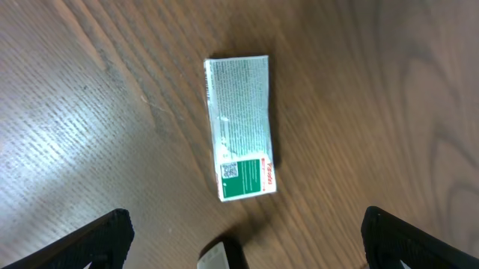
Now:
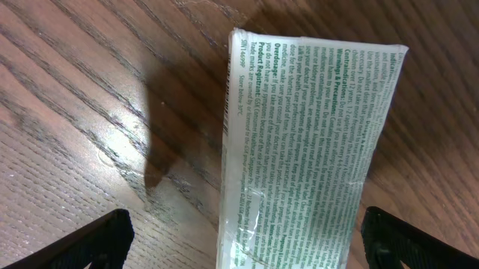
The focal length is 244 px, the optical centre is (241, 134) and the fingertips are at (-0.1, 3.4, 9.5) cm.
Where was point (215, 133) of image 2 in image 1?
[202, 95]
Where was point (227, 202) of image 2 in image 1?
[214, 128]
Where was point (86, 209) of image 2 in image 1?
[123, 124]
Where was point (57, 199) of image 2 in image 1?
[109, 115]
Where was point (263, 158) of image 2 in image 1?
[225, 104]
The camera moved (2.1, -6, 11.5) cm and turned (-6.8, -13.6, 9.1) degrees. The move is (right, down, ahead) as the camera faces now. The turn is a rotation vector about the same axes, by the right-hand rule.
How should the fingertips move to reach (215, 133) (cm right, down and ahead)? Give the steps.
Same point in image 1: (202, 95)
Lens distortion: small
With the camera's turn undone = (202, 95) rotated by (6.8, 13.6, -9.1) degrees = (252, 67)
Disparity in y = 67 − 133 = -66 px
Pixels from centre = 67 − 134 = -67 px
Depth = (focal length × move down − pixels from centre × move ahead) ÷ disparity = (244 × (-6) − (-67) × 11.5) ÷ (-66) = (-1464 − (-770.5)) ÷ (-66) = -693.5 ÷ (-66) = 10.5 cm
Right of the camera = (x − centre x) × depth ÷ focal length = (215 − 241) × 10.5 ÷ 244 = -1.1 cm
Down from the camera = (y − centre y) × depth ÷ focal length = (133 − 134) × 10.5 ÷ 244 = 0.0 cm
Offset = (right, down, depth) − fingertips = (-1.1, 0.0, 10.5) − (-0.1, 3.4, 9.5) = (-1.0, -3.4, 1.0) cm
Would closing now pinch that exact spot? no
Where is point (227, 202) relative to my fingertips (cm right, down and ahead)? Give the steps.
Same point in image 1: (214, 128)
Lens distortion: small
With the camera's turn undone = (214, 128) rotated by (6.8, 13.6, -9.1) degrees = (269, 99)
Disparity in y = 99 − 202 = -103 px
Pixels from centre = 99 − 134 = -35 px
Depth = (focal length × move down − pixels from centre × move ahead) ÷ disparity = (244 × (-6) − (-35) × 11.5) ÷ (-103) = (-1464 − (-402.5)) ÷ (-103) = -1061.5 ÷ (-103) = 10.3 cm
Right of the camera = (x − centre x) × depth ÷ focal length = (227 − 241) × 10.3 ÷ 244 = -0.6 cm
Down from the camera = (y − centre y) × depth ÷ focal length = (202 − 134) × 10.3 ÷ 244 = 2.9 cm
Offset = (right, down, depth) − fingertips = (-0.6, 2.9, 10.3) − (-0.1, 3.4, 9.5) = (-0.5, -0.5, 0.8) cm
Would closing now pinch that exact spot? maybe
